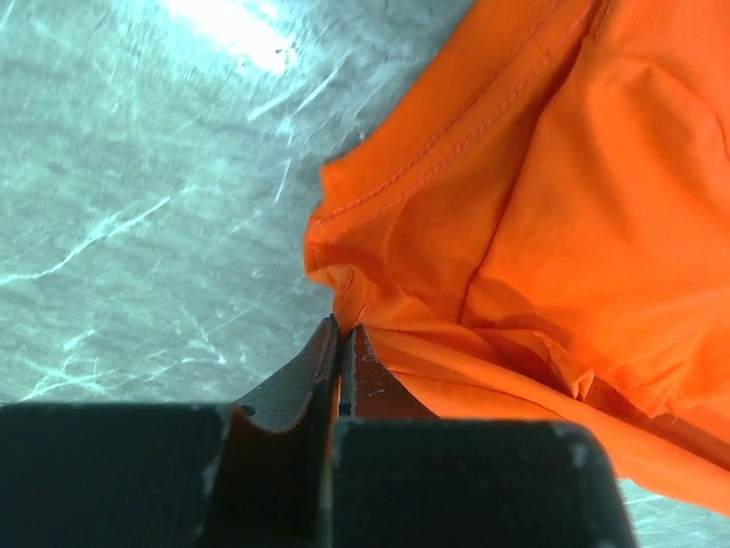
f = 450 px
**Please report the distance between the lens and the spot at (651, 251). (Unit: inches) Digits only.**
7.1

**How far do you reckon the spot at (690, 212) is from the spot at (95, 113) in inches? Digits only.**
8.7

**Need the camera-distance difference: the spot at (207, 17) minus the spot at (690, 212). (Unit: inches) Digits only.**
-1.4

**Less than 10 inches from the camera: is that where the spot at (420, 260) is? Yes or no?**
yes

